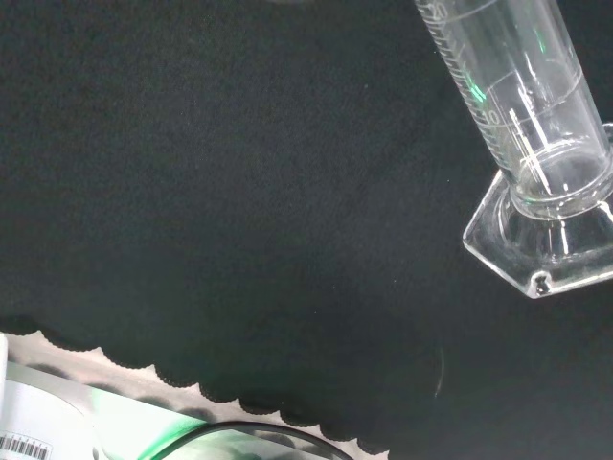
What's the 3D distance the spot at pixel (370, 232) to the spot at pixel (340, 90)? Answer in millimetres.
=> 93 mm.
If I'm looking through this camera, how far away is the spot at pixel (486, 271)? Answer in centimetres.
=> 38 cm.
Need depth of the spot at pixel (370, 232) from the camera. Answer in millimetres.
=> 354 mm.
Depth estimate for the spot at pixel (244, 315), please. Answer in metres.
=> 0.38 m.
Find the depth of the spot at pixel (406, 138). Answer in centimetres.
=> 32 cm.
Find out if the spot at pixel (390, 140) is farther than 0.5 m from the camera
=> No.
